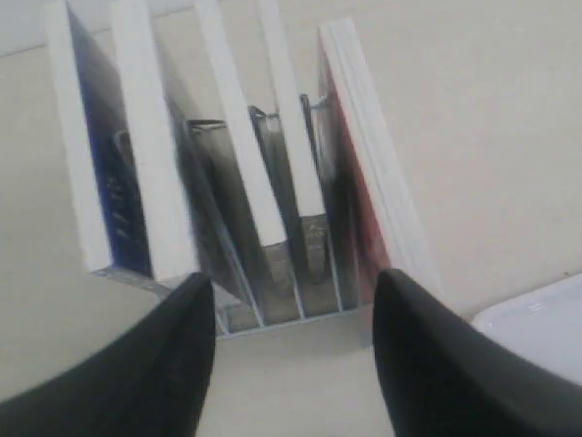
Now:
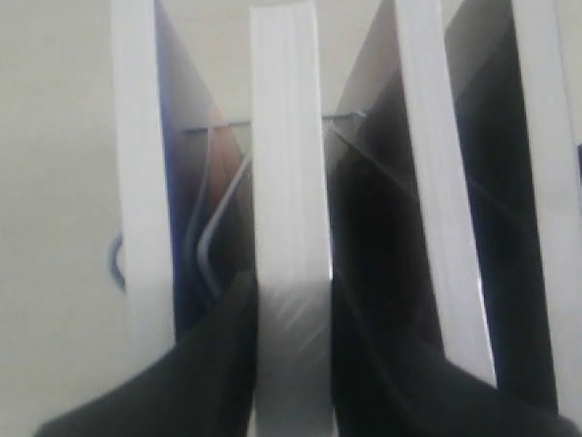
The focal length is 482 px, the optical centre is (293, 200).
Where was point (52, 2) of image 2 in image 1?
[41, 68]
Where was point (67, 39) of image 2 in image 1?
[53, 91]
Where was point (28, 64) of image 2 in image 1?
[25, 112]
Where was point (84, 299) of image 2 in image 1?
[74, 276]
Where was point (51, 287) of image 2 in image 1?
[48, 271]
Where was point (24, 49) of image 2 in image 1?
[21, 102]
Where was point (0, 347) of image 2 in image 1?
[8, 323]
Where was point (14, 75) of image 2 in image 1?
[14, 121]
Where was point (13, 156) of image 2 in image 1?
[15, 179]
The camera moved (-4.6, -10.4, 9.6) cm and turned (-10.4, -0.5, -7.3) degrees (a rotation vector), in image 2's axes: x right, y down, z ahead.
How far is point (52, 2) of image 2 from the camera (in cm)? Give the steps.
In image 1: (41, 68)
Lens distortion: small
Corrected for the turn = (41, 68) rotated by (10.4, 0.5, 7.3) degrees = (53, -65)
Parallax in y = -65 - 2 = -67 px
Pixels from centre = -65 - 200 = -265 px
Depth = (focal length · move down - pixels from centre · move ahead) / parallax = (482 · (-10.4) - (-265) · 9.6) / (-67) = (-5012.8 - (-2544)) / (-67) = -2468.8 / (-67) = 36.8 cm
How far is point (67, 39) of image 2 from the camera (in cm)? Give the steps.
In image 1: (53, 91)
Lens distortion: small
Corrected for the turn = (53, 91) rotated by (10.4, 0.5, 7.3) degrees = (65, -37)
Parallax in y = -37 - 39 = -76 px
Pixels from centre = -37 - 200 = -237 px
Depth = (focal length · move down - pixels from centre · move ahead) / parallax = (482 · (-10.4) - (-237) · 9.6) / (-76) = (-5012.8 - (-2275.2)) / (-76) = -2737.6 / (-76) = 36.0 cm
